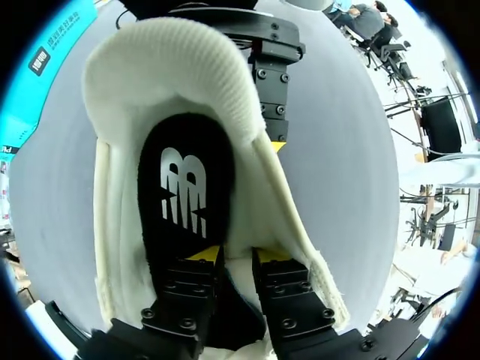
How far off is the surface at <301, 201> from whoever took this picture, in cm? The z-distance from the camera to the surface at <301, 201> is 15.0cm.
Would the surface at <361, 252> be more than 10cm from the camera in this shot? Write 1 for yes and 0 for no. 1
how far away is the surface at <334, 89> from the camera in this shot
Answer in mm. From where the picture was taken, the surface at <334, 89> is about 168mm away.
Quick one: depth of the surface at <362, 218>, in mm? Seen from the camera, the surface at <362, 218> lies at a depth of 170mm.
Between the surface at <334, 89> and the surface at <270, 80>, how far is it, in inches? The surface at <270, 80> and the surface at <334, 89> sit about 6.8in from each other.
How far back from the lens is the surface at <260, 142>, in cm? From the viewpoint of this photo, the surface at <260, 142> is 7.0cm away.
